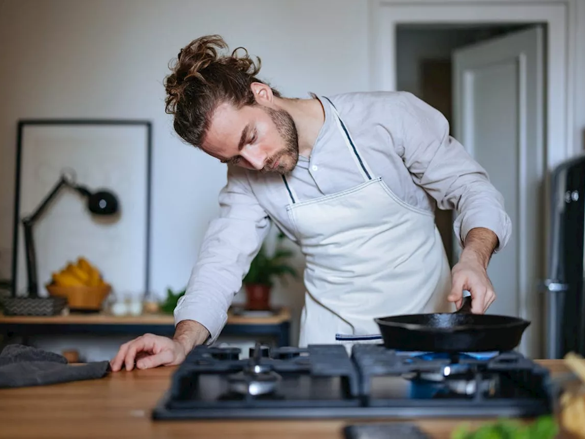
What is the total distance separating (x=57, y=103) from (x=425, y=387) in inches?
121

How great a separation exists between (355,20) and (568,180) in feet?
4.39

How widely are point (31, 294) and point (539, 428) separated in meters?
3.18

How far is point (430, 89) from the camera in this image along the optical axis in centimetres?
551

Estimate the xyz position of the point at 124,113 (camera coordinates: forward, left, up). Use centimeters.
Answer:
(369, 87, 55)

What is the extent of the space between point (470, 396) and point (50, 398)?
0.65m

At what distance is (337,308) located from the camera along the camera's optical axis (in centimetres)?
191

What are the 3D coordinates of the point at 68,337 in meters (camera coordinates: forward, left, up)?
(3.71, 1.17, -0.62)

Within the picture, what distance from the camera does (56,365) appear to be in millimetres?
1293

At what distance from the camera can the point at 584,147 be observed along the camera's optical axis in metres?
3.62

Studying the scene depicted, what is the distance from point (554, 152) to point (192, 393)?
301 cm

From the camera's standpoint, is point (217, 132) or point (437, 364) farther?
point (217, 132)

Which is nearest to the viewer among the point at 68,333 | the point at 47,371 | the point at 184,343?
the point at 47,371

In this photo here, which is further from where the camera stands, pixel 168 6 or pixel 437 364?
pixel 168 6

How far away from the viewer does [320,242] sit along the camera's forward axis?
74.7 inches

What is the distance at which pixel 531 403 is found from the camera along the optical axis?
955mm

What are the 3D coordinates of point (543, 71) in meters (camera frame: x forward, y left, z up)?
(3.72, -1.30, 0.77)

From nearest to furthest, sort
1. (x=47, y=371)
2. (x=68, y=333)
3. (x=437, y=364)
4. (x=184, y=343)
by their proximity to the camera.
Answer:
1. (x=437, y=364)
2. (x=47, y=371)
3. (x=184, y=343)
4. (x=68, y=333)

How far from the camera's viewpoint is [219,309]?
168cm

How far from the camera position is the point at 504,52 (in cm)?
392

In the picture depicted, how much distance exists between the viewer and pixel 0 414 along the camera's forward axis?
102 cm

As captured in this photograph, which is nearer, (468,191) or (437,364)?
(437,364)

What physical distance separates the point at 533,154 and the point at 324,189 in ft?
7.28
